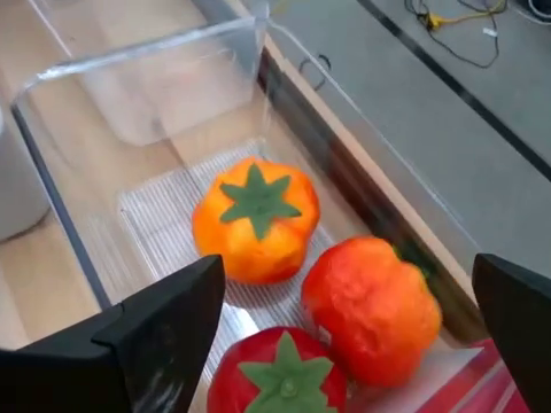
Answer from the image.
Operator: For this image, determine the depth of the spot at pixel <111, 282>. I need it in mm.
Robot: about 252 mm
Operator: Say the depth of the spot at pixel <493, 233>. I need it in mm.
Robot: about 1279 mm
Operator: Measure the spot at pixel <24, 233> to the spot at pixel <442, 23>, straight line. I need it in mm.
Robot: about 2224 mm
Operator: Which is the more faraway one, the spot at pixel <326, 92> or the spot at pixel <449, 18>?
Robot: the spot at pixel <449, 18>
Operator: Tell me the distance between the spot at pixel <326, 92> and the spot at pixel <111, 282>. I need it in mm.
Robot: about 206 mm
Operator: Who's farther from the camera here, the spot at pixel <24, 233> or the spot at pixel <442, 23>?
Robot: the spot at pixel <442, 23>
